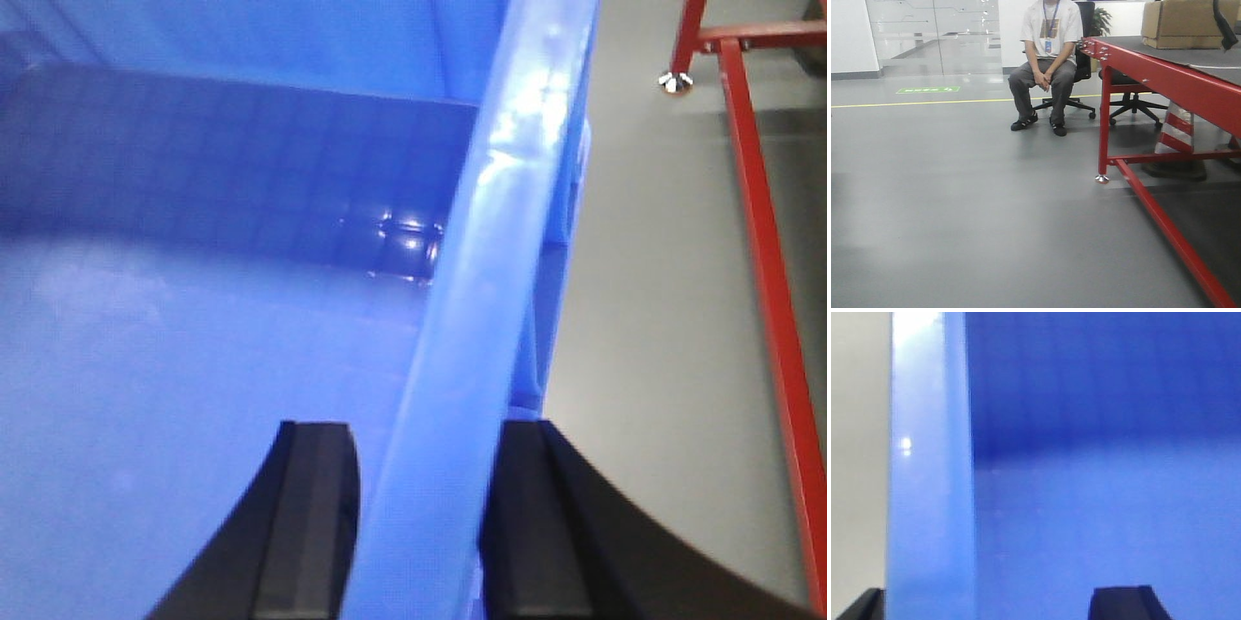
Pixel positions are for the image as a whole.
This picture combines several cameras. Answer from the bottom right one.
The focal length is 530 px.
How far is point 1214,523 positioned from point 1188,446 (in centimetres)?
4.5

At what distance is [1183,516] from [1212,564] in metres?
0.027

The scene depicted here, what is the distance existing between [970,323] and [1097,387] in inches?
3.20

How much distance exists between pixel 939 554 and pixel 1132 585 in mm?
165

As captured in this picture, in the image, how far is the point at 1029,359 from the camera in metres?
0.300

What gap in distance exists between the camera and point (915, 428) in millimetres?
130

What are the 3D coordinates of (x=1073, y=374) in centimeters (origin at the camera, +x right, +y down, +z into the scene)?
(2.1, -5.2, 30.2)

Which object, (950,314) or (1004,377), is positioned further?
(1004,377)

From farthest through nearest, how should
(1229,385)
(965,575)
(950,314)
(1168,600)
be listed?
1. (1229,385)
2. (1168,600)
3. (950,314)
4. (965,575)

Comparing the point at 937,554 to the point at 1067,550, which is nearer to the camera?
the point at 937,554

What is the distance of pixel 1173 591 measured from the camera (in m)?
0.260

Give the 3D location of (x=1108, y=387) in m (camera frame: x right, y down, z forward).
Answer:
(0.041, -0.045, 0.304)

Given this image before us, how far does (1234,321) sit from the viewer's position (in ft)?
1.115

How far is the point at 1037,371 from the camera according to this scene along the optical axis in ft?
0.979

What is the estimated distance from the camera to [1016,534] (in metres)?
0.263

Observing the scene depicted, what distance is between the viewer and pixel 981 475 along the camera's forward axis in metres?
0.271

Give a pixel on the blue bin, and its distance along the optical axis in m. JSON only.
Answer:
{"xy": [1137, 446], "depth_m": 0.292}

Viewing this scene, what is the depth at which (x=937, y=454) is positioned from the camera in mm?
127
